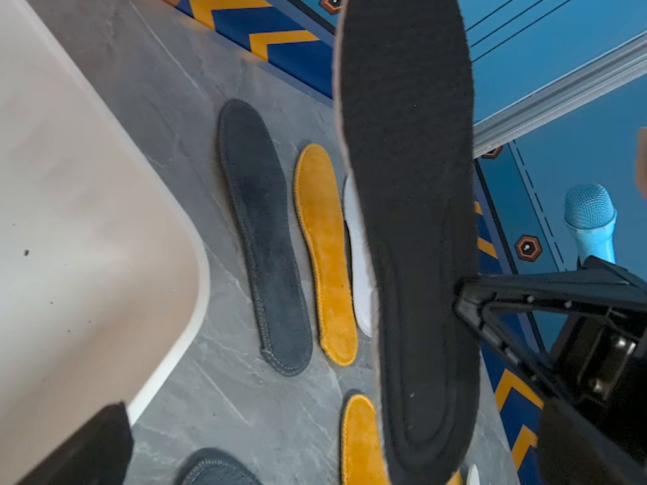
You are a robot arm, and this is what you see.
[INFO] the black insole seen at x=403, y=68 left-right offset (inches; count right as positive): 1.1
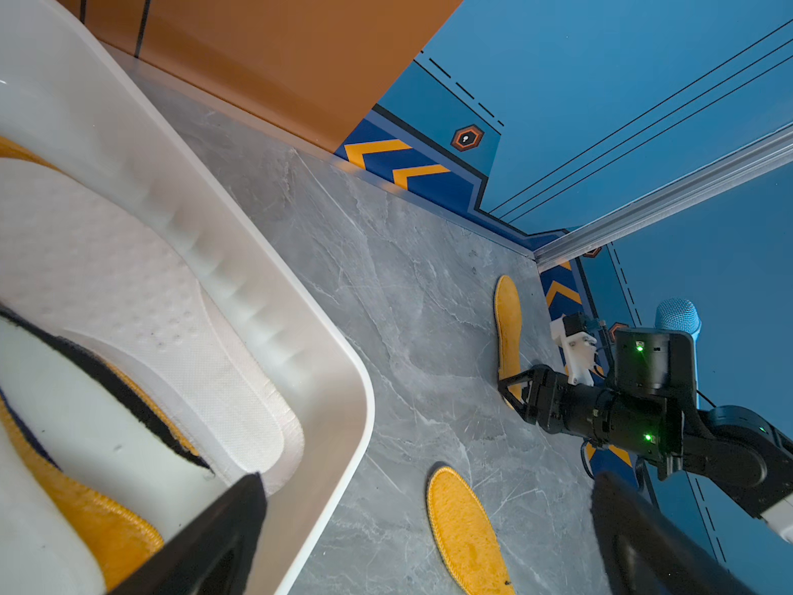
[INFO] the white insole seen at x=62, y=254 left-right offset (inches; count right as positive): -8.2
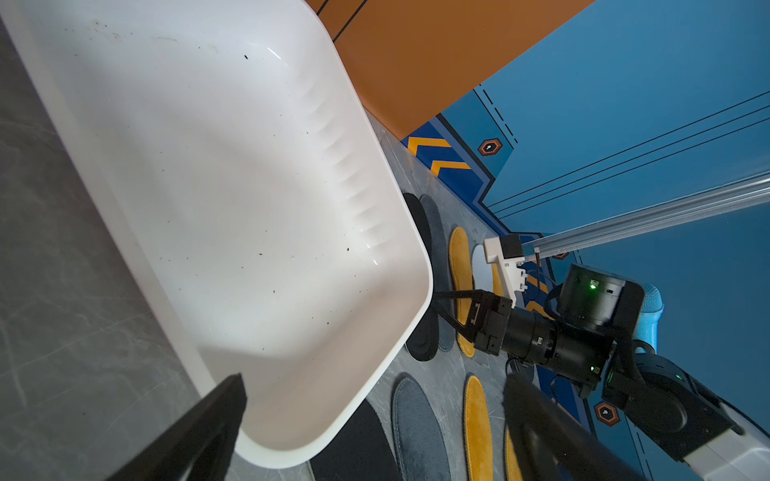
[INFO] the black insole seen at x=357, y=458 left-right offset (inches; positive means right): -0.7
